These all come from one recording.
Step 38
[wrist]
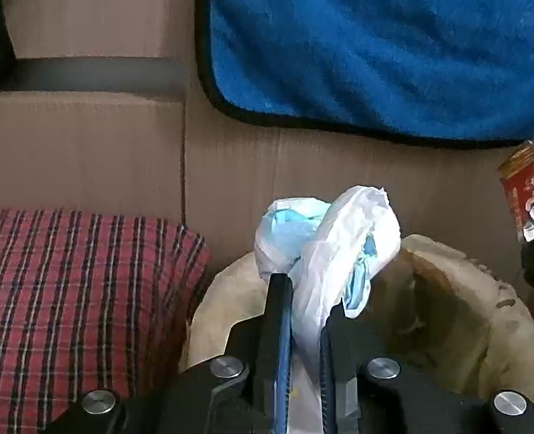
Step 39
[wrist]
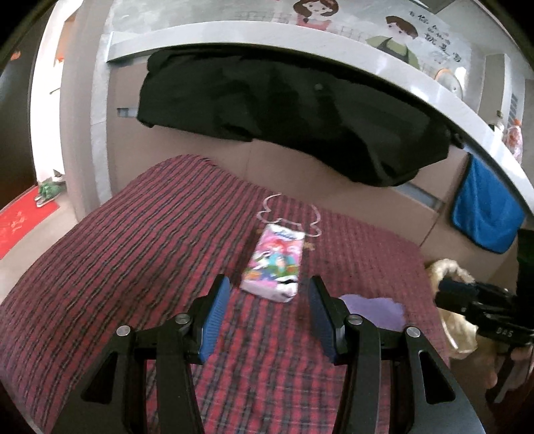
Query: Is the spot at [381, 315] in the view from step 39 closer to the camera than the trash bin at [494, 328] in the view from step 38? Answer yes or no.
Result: yes
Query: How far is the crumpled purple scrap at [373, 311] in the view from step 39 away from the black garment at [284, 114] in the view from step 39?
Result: 323mm
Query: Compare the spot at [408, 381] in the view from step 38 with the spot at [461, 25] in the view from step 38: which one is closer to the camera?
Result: the spot at [408, 381] in the view from step 38
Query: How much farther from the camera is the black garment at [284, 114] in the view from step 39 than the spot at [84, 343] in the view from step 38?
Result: 105mm
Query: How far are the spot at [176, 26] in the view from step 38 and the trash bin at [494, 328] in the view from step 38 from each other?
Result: 290mm
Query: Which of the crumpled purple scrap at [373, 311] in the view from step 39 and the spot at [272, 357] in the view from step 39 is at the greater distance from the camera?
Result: the crumpled purple scrap at [373, 311] in the view from step 39
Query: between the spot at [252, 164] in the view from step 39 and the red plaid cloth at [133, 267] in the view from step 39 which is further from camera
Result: the spot at [252, 164] in the view from step 39
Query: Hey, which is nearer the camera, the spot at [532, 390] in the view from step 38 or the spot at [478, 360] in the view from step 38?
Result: the spot at [532, 390] in the view from step 38
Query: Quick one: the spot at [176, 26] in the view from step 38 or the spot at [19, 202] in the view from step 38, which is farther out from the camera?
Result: the spot at [19, 202] in the view from step 38
